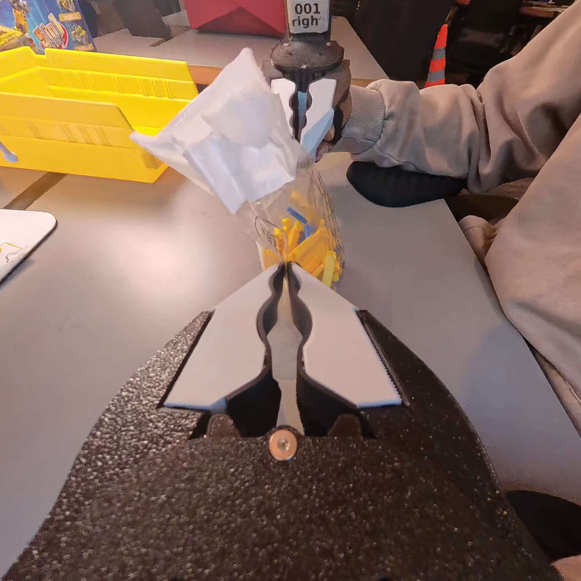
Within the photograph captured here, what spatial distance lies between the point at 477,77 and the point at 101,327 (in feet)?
13.008

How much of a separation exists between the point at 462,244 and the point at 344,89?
23.2 centimetres

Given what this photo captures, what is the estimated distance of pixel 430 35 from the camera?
80.1cm

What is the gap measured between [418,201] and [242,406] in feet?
1.298

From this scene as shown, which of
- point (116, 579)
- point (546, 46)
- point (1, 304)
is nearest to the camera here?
point (116, 579)

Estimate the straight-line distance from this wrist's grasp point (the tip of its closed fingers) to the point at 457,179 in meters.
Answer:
0.380

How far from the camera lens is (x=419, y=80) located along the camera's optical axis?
2042 millimetres

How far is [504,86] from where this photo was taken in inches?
12.56

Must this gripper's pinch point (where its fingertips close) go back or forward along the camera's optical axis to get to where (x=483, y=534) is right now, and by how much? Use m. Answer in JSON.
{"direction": "back", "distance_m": 0.112}

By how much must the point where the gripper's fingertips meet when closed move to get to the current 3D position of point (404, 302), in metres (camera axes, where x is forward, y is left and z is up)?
(0.105, -0.120, -0.027)

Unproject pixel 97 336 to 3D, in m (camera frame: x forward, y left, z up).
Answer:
(0.219, 0.174, -0.041)

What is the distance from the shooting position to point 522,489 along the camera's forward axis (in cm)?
16.6

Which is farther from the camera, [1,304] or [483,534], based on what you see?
[1,304]

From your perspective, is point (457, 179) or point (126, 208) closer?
point (126, 208)

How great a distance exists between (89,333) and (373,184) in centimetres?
39.0

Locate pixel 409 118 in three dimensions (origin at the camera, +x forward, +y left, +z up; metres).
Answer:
(0.332, -0.163, 0.235)

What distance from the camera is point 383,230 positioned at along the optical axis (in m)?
0.328

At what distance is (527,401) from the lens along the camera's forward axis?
7.89 inches

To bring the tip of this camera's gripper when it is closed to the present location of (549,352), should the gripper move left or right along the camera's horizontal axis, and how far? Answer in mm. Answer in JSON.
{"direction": "right", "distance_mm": 232}

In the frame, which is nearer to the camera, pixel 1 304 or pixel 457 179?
pixel 1 304

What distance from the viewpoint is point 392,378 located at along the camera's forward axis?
0.071 m

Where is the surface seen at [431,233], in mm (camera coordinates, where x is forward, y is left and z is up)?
(327, -190, 77)

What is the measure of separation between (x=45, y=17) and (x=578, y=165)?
0.799 m

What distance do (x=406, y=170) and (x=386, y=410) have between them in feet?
1.373

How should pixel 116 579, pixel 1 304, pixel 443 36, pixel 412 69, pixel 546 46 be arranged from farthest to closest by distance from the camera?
pixel 443 36
pixel 412 69
pixel 546 46
pixel 1 304
pixel 116 579

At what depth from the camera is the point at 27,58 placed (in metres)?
0.410

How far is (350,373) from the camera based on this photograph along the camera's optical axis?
0.072 m
